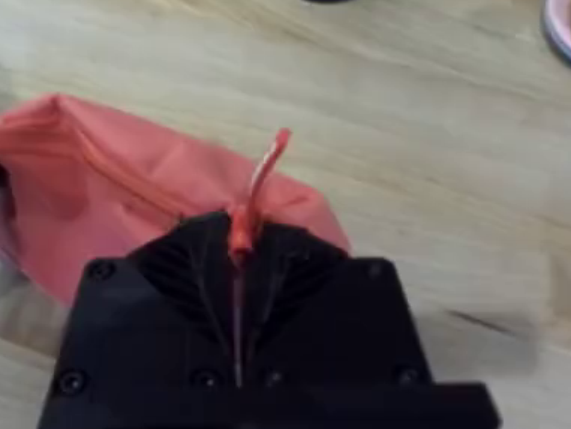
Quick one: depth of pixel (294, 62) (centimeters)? The depth is 34.5 cm.
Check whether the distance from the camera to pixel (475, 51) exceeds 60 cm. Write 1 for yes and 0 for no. 0
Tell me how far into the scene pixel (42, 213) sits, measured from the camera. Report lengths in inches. Roughly 10.1 in.
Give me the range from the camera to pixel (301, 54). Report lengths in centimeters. The depth is 34.6 cm.
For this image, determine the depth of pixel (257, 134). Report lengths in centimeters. That's 33.2 cm.
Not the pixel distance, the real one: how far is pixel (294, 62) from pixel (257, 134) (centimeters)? approx 5.5 cm
